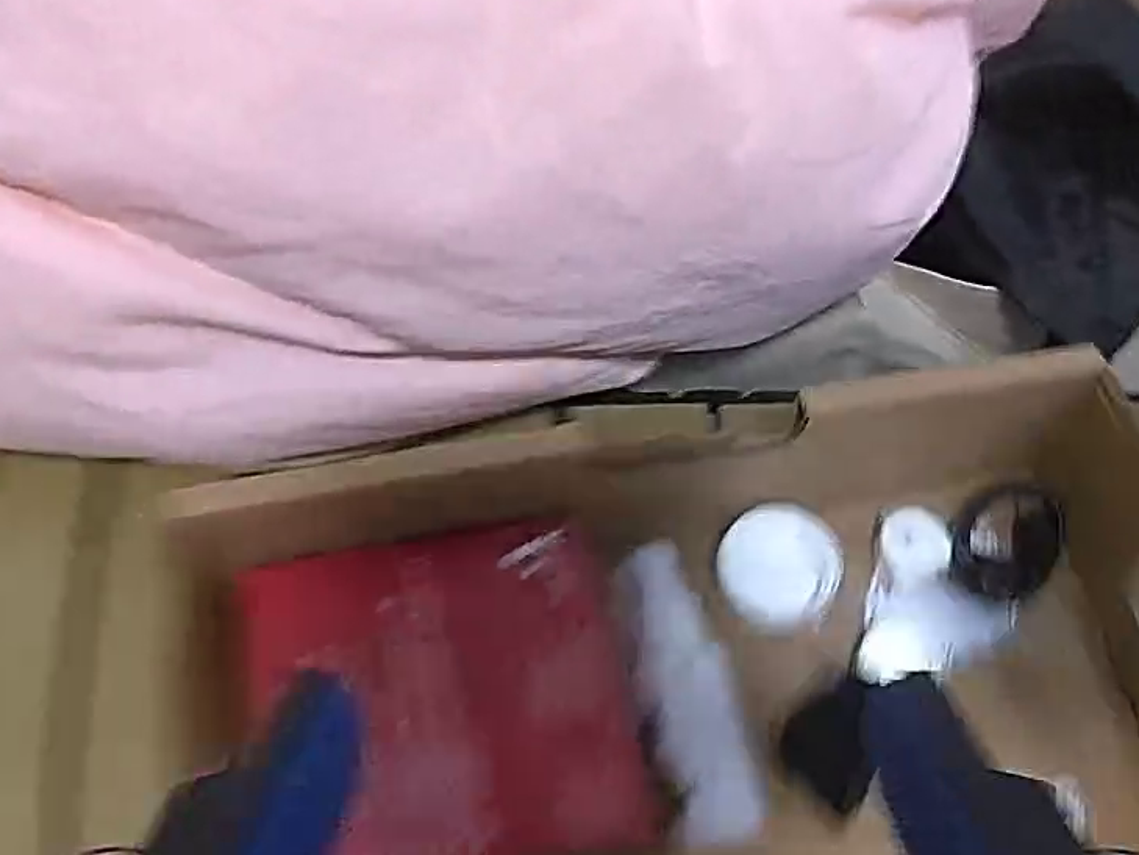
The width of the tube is 1.1in.
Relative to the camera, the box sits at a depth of 11.5in.
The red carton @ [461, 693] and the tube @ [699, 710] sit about 2.7in from each other.
